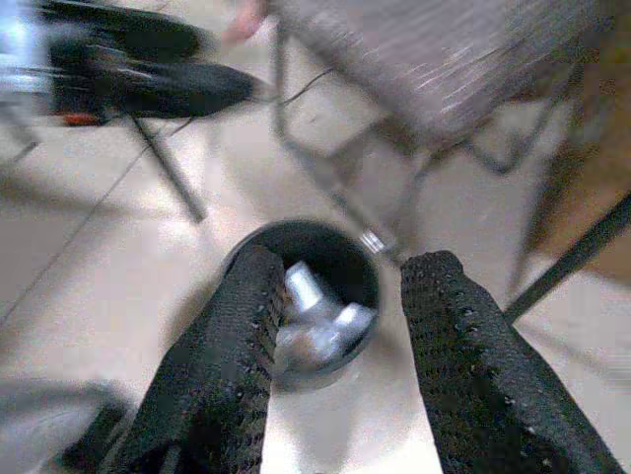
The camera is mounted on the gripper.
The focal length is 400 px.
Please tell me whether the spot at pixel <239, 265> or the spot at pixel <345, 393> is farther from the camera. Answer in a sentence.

The spot at pixel <345, 393> is the more distant one.

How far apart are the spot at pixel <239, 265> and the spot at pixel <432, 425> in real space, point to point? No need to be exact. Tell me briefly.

Around 5 cm.

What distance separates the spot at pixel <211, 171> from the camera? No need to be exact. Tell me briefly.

Approximately 101 cm.

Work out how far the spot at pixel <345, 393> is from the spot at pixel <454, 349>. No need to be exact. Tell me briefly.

Straight line: 74 cm.

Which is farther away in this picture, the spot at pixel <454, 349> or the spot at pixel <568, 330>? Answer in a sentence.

The spot at pixel <568, 330> is further away.

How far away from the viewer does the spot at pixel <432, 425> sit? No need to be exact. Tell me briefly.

About 8 cm from the camera.

